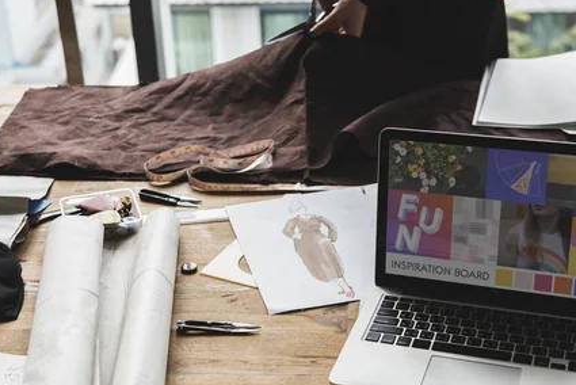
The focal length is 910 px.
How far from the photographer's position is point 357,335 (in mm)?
1094

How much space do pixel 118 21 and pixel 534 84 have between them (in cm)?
147

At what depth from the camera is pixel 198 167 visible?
1571mm

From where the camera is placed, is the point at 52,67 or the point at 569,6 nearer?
the point at 569,6

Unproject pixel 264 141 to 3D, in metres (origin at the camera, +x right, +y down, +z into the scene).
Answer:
(-0.04, -0.09, 1.67)

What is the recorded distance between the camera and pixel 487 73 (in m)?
1.84

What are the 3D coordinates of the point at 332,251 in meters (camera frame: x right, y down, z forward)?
(0.06, 0.08, 1.30)

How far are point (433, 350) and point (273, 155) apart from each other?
2.13 ft

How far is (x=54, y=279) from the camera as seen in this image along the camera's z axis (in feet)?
3.83

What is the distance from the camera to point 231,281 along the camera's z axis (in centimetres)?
126

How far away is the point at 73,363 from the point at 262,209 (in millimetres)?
508

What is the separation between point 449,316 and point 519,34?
1929 millimetres

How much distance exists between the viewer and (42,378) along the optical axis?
99cm

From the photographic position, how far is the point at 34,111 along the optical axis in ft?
6.08

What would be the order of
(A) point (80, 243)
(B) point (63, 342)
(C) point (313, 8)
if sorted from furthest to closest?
(C) point (313, 8)
(A) point (80, 243)
(B) point (63, 342)

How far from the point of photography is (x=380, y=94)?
1.74 meters

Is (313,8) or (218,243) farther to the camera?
(313,8)

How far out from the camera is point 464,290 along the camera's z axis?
1.13 metres

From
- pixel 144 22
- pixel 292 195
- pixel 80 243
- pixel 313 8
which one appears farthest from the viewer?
pixel 144 22

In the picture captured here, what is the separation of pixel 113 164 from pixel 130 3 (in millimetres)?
965

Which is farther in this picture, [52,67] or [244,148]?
[52,67]

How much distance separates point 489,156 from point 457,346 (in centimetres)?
23

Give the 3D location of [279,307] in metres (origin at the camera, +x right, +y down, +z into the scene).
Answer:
(-0.01, 0.15, 1.19)
